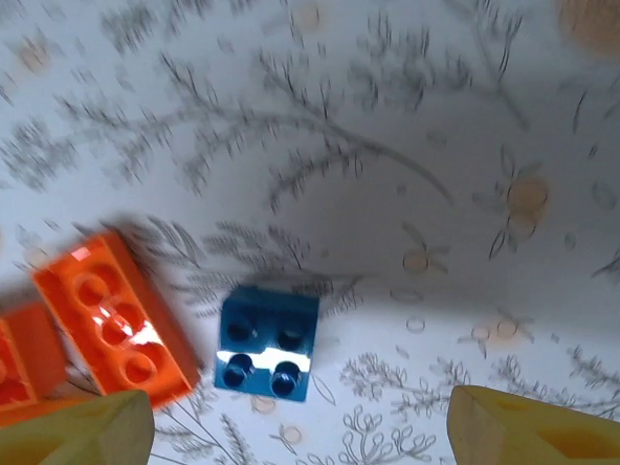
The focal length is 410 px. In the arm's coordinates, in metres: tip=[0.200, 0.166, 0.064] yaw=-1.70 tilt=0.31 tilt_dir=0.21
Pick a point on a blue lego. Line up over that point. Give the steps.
Blue lego: at (267, 327)
Spot straight below the gripper: (311, 344)
Offset right in the picture: about -0.014 m
Offset up in the picture: about 0.005 m
Picture right, in the arm's axes = (cos(yaw), sin(yaw)) = (cos(-1.70), sin(-1.70)) = (-0.129, -0.992)
Picture up, in the arm's axes = (-sin(yaw), cos(yaw)) = (0.992, -0.129)
Move = offset right * picture right + offset up * picture up = -0.014 * (-0.129, -0.992) + 0.005 * (0.992, -0.129) = (0.007, 0.013) m
Goal = tip + move = (0.200, 0.166) + (0.007, 0.013) = (0.207, 0.179) m
Distance to move = sqrt(0.007^2 + 0.013^2) = 0.015 m
Lined up before moving (within 0.02 m)? 0.015 < 0.02, so yes
